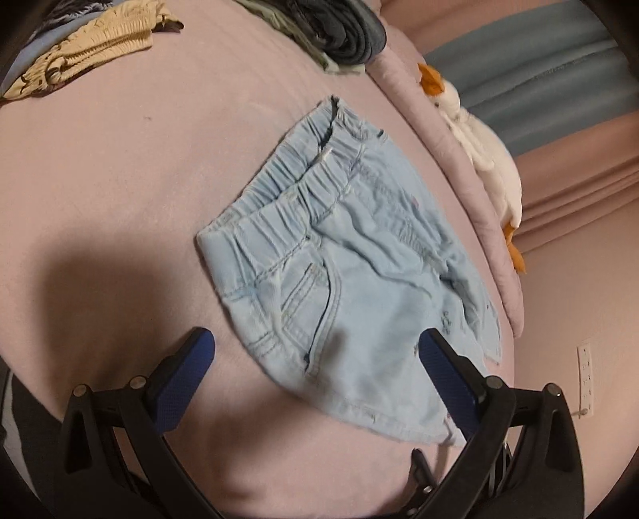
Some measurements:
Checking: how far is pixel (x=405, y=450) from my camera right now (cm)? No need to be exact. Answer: 18 centimetres.
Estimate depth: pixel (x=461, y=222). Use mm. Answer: 535 millimetres.
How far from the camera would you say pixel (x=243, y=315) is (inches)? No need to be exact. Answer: 5 inches.
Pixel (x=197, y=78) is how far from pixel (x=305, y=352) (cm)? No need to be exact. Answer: 23 centimetres.
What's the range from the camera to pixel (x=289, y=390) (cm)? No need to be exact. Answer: 13 centimetres.
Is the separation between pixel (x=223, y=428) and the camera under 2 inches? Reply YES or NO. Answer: NO.
